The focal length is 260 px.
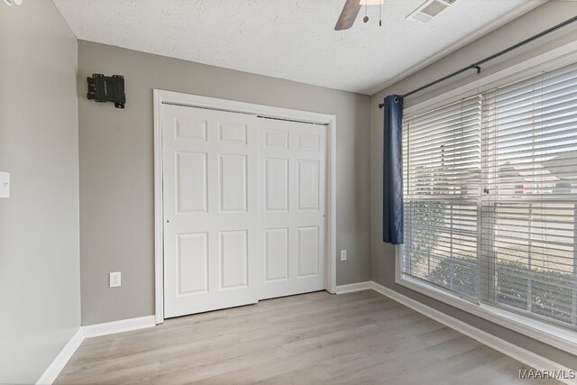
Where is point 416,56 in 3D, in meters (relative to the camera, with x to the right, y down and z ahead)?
(1.18, -1.26, 2.38)

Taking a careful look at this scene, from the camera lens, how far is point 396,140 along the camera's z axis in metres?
2.77

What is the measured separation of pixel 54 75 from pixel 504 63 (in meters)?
3.21

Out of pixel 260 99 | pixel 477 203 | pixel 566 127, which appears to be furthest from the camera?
pixel 260 99

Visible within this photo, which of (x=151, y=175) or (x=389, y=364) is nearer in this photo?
(x=389, y=364)

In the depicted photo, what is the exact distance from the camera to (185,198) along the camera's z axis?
8.13ft

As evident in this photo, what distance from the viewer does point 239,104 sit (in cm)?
264

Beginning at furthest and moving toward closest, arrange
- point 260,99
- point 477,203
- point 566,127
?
point 260,99 → point 477,203 → point 566,127

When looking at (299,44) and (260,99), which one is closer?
(299,44)

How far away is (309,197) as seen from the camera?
3059 mm

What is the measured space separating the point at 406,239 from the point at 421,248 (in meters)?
0.20

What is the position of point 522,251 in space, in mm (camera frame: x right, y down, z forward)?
(1686, 422, 1845)

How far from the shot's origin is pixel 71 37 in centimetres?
201

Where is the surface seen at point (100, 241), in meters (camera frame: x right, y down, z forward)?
(-1.59, 0.41, 2.17)

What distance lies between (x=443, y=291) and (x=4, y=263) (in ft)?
10.2

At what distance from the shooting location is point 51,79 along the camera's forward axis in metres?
1.67

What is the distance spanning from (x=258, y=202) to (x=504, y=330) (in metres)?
2.34

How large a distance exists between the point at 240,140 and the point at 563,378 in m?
3.02

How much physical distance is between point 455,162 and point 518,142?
18.9 inches

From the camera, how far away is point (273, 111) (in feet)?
9.14

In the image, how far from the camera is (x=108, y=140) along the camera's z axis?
2.19 meters

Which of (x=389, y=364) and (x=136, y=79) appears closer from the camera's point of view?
(x=389, y=364)

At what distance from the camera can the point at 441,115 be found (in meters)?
2.44
